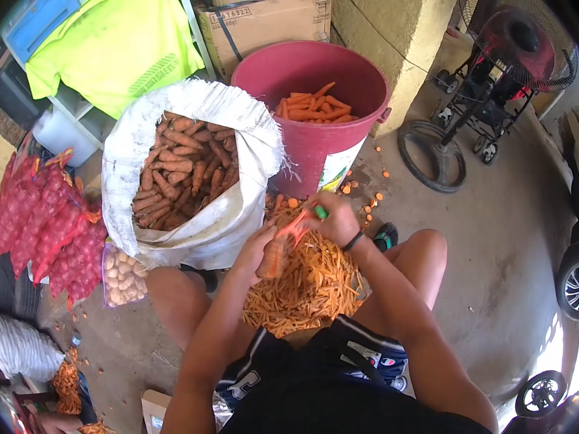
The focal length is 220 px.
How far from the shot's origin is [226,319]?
0.36 m

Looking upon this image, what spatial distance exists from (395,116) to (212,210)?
3.409 ft

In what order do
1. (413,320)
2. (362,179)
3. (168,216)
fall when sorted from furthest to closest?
(362,179) → (168,216) → (413,320)

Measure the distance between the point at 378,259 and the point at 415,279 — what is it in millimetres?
103

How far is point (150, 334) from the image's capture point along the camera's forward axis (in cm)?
78.1

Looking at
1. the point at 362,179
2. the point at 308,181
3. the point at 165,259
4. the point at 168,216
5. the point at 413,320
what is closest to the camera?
the point at 413,320

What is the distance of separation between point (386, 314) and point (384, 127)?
986 millimetres

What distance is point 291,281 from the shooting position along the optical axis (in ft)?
2.19

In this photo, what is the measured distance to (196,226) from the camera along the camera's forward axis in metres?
0.50

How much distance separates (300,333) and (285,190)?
54.1 cm

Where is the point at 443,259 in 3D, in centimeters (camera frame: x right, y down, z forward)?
(33.4, 8.9, 39.4)

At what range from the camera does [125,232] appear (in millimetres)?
449

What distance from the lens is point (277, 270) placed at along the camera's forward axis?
0.42 meters

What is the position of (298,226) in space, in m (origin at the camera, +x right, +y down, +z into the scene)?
(0.018, 0.019, 0.464)

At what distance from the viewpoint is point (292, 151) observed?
594 mm

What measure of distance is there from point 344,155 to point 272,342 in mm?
551

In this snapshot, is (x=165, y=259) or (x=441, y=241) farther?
(x=165, y=259)

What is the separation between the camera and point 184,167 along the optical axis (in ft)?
1.91

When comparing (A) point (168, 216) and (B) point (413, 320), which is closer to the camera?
(B) point (413, 320)

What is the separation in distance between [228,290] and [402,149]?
1134 millimetres

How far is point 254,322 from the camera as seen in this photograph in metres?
0.82

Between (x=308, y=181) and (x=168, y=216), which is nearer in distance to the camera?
(x=168, y=216)

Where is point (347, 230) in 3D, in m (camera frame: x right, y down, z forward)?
(0.110, 0.025, 0.415)
